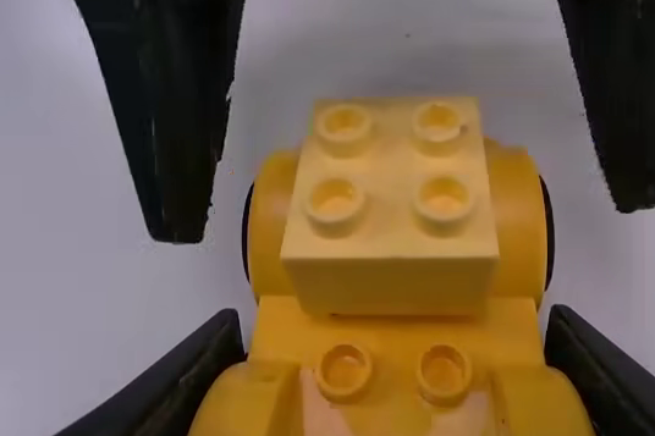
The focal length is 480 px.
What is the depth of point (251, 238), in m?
0.086
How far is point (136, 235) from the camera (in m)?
0.140
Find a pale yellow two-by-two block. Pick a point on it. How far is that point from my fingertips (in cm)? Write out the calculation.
Where the fingertips would meet: at (396, 336), depth ~ 9.5 cm
Pale yellow two-by-two block: at (389, 276), depth ~ 7.0 cm
Ahead = object depth - fingertip depth = 7.0 - 9.5 = -2.5 cm
Right of the fingertips ~ -0.1 cm
Down from the fingertips ~ -1.8 cm
Total distance = sqrt(ahead**2 + right**2 + down**2) = sqrt((-2.5)**2 + (-0.1)**2 + (-1.8)**2) = 3.1 cm
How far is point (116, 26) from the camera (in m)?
0.070
